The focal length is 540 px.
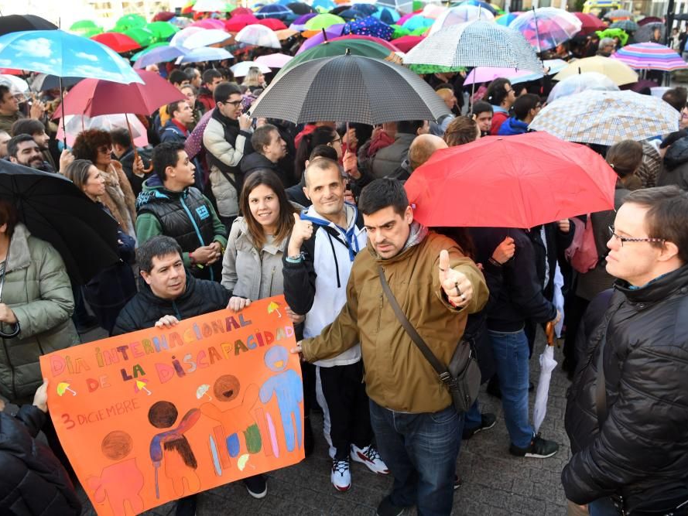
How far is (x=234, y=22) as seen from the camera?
14.8 m

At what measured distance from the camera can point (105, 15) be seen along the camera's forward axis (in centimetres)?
3622

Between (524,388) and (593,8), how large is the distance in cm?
2686

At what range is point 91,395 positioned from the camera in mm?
2754

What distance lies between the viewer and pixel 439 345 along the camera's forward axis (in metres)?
2.50

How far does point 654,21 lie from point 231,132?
60.6 ft

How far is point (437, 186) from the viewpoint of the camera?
2696mm

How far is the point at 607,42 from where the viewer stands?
11993mm

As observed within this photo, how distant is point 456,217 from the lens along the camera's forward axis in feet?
8.24

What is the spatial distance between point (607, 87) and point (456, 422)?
522 centimetres

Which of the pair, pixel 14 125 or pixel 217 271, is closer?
pixel 217 271

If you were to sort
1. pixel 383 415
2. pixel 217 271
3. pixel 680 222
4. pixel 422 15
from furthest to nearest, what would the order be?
pixel 422 15 > pixel 217 271 > pixel 383 415 > pixel 680 222

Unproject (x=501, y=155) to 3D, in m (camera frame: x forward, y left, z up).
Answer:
(2.71, -0.79, 0.51)

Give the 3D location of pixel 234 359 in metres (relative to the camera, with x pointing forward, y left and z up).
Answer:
(3.02, 0.61, -0.56)

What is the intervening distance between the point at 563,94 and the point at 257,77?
4.79 m

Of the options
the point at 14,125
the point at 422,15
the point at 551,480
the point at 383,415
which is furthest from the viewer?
the point at 422,15

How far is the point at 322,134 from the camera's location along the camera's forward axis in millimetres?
5197

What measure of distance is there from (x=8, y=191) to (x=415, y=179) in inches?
87.2

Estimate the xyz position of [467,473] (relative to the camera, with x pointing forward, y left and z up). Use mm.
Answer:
(3535, -802, -1407)

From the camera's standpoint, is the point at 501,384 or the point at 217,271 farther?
the point at 217,271

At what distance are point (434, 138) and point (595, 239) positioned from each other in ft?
4.54

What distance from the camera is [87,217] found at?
323 cm

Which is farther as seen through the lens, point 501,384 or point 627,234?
point 501,384
